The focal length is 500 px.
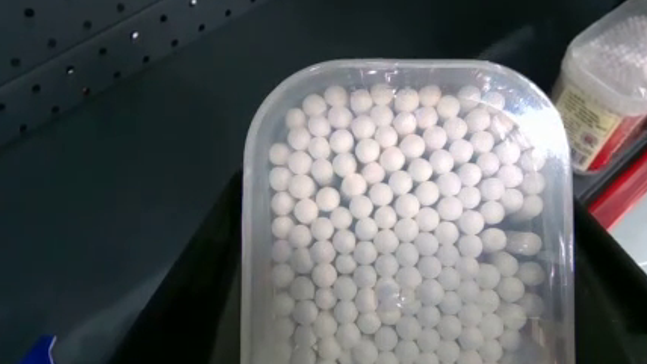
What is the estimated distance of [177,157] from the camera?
1.136ft

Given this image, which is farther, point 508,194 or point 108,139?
point 108,139

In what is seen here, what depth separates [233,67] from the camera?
1.262 feet

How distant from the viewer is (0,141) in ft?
1.110

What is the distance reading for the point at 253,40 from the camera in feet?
1.309

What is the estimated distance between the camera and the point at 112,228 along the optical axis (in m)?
0.321

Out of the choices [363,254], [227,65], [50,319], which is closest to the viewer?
[363,254]

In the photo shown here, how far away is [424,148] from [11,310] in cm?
29.1

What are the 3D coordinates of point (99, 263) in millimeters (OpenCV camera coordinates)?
(-136, 50, 310)

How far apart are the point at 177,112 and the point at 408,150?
0.950ft

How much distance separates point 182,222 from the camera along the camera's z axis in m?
0.323

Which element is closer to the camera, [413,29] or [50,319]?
[50,319]

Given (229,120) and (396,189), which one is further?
(229,120)

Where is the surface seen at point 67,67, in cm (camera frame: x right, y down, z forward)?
(-16.5, -7.4, 33.5)

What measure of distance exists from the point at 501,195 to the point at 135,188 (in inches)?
11.13

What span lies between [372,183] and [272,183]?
0.021 metres

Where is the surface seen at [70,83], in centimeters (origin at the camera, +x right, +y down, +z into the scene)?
(-16.8, -6.5, 34.4)

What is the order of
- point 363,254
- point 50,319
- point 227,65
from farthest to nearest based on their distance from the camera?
point 227,65, point 50,319, point 363,254

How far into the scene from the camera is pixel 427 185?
103 mm

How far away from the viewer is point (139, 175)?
0.339m

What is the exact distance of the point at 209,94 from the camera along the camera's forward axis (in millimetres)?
372

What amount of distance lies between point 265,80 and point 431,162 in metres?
0.294

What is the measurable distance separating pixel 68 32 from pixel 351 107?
0.279 m
